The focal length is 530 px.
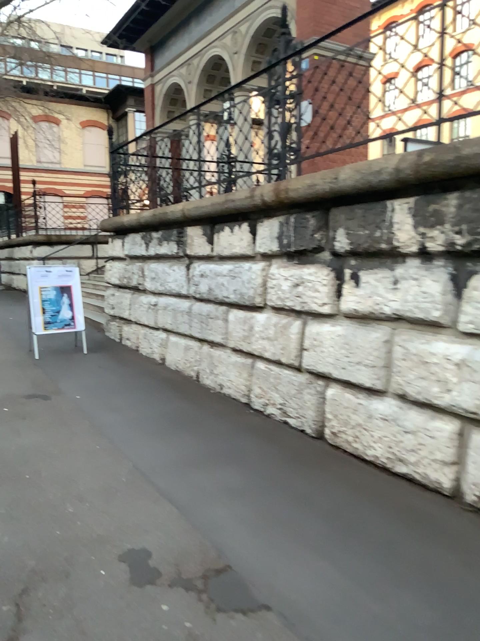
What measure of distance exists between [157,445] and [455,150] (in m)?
2.72

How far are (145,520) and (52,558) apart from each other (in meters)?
0.51

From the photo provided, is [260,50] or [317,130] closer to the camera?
[317,130]

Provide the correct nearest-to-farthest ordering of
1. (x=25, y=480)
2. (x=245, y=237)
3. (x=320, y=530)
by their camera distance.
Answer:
(x=320, y=530) → (x=25, y=480) → (x=245, y=237)

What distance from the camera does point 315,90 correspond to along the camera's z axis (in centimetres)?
412

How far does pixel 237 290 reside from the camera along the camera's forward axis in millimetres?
4895

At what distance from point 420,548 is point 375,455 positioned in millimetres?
894

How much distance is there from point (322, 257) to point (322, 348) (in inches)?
26.1

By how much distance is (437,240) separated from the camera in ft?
10.0

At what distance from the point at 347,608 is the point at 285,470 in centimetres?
133

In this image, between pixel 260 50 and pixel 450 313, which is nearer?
pixel 450 313

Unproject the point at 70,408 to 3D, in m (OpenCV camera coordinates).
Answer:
(-1.47, 0.82, 4.61)

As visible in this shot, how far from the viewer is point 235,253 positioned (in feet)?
16.2

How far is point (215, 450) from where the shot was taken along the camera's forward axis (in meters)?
3.77

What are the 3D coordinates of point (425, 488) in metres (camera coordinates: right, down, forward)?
(1.10, 1.03, 3.14)

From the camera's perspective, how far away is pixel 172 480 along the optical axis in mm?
3297

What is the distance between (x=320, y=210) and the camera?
3953 mm

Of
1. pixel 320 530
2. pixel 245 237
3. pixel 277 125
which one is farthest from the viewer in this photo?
pixel 245 237

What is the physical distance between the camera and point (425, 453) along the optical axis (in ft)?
10.2

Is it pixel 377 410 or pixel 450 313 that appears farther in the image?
pixel 377 410

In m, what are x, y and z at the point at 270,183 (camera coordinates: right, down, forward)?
(0.26, -1.09, 4.44)

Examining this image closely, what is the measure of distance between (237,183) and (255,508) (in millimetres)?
3018

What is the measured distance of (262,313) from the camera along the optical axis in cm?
457
